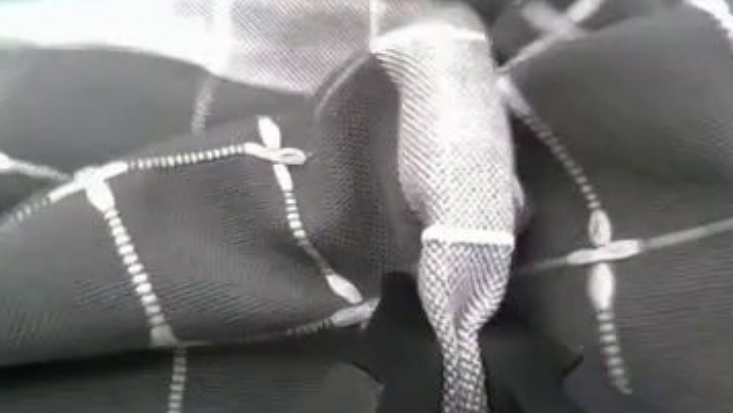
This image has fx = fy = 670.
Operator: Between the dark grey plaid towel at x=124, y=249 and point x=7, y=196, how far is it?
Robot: ~4.1 centimeters.
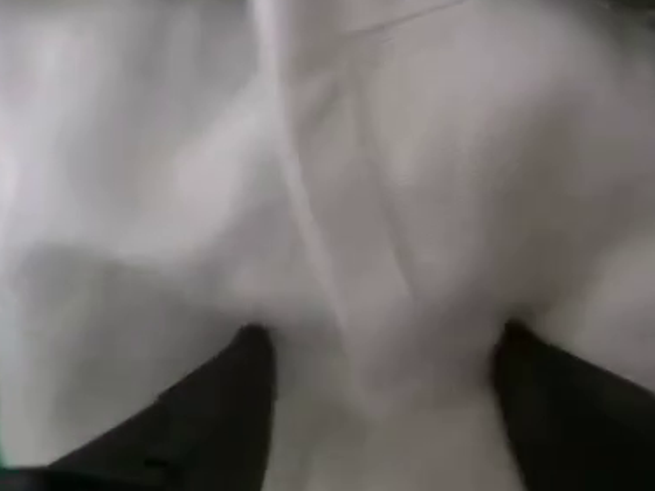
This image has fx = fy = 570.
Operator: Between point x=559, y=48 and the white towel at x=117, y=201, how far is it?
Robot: ~7.7 centimeters.
